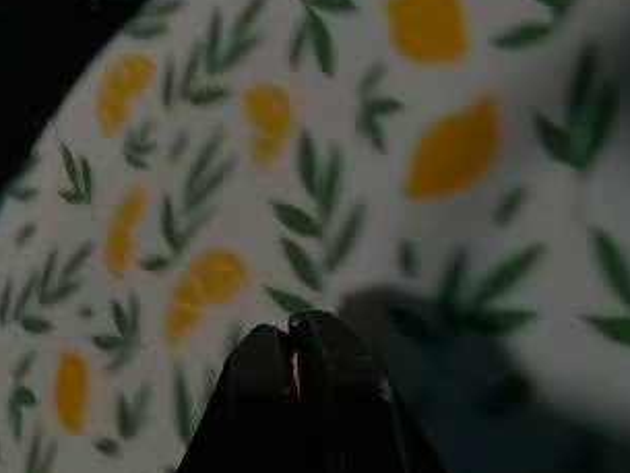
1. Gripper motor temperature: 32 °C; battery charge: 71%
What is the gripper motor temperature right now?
32 °C
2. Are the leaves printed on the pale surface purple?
No, the printed leaves are green.
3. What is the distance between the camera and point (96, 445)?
Point (96, 445) lies at roughly 0.151 metres from the camera.
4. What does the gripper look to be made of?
It looks like dark plastic or rubber, though the dim light makes it hard to be sure.
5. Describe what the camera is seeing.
The view is dim and blurry, showing a pale surface printed with yellow-orange lemons, fruit slices and green leaves. The dark tips of the gripper reach in from the bottom, and a shadow falls across the lower right.
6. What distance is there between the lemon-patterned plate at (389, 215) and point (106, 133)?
The actual distance between the lemon-patterned plate at (389, 215) and point (106, 133) is close to 0.077 metres.
